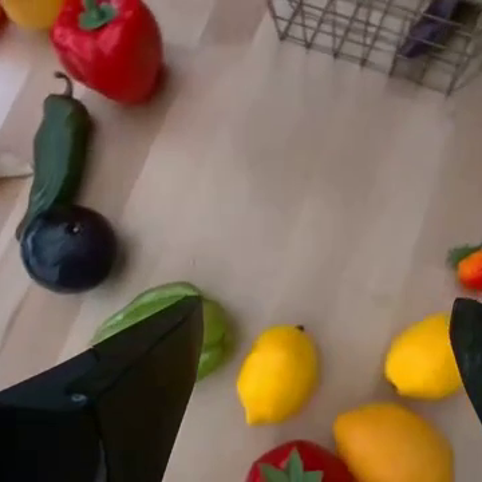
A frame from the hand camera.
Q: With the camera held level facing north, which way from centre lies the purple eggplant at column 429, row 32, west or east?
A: East
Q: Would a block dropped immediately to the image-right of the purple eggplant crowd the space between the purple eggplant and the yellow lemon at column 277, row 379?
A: No
